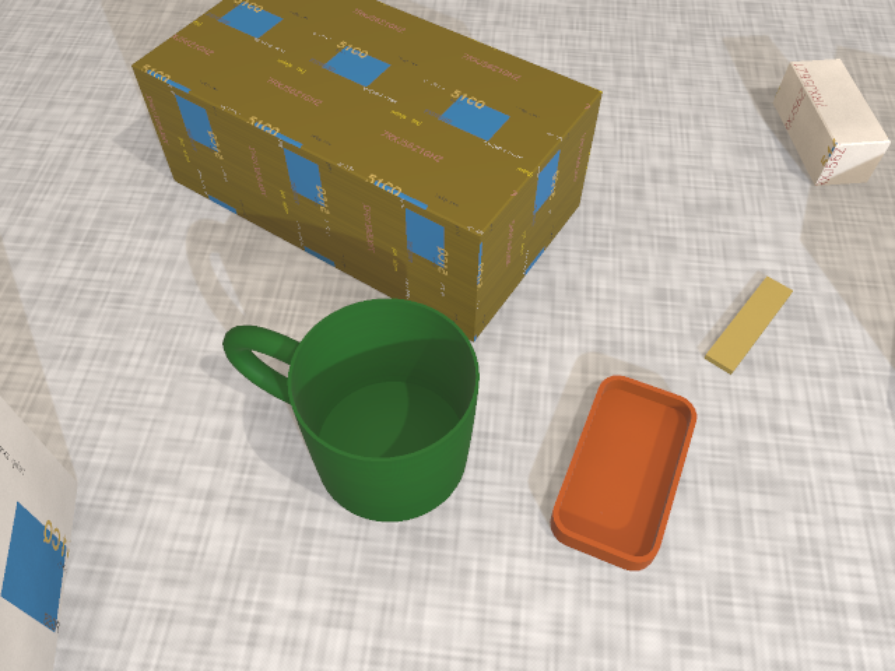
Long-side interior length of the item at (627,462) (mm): 76
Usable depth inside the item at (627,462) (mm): 8
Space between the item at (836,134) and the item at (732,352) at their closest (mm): 78
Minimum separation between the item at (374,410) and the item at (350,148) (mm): 32
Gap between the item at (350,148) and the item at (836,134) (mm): 132
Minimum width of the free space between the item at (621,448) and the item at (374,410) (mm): 40
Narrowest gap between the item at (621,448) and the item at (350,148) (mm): 62
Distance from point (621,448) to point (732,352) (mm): 76
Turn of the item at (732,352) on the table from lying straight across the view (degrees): 50
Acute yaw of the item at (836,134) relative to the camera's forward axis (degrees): 6
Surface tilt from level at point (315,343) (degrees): 88
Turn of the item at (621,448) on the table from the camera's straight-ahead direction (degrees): 23
